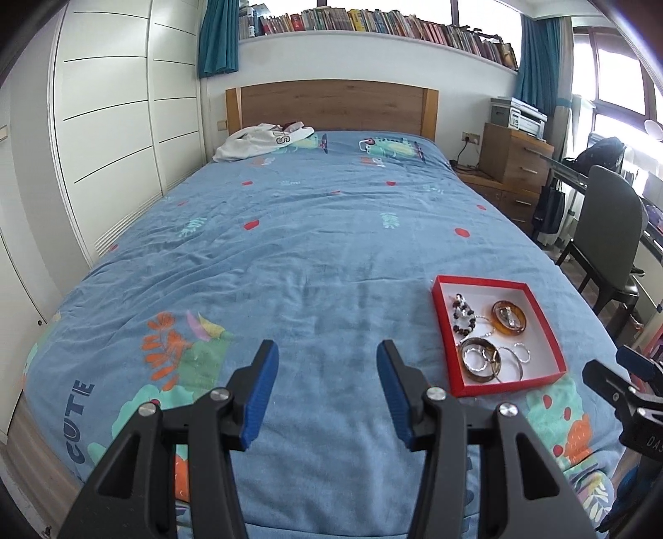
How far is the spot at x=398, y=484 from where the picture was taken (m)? 0.198m
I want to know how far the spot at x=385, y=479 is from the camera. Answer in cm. 20.3cm
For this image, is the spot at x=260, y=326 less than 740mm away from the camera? Yes
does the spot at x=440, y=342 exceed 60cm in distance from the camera No
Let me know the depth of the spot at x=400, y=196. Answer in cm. 78.4cm
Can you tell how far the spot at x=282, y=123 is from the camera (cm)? 158.7cm
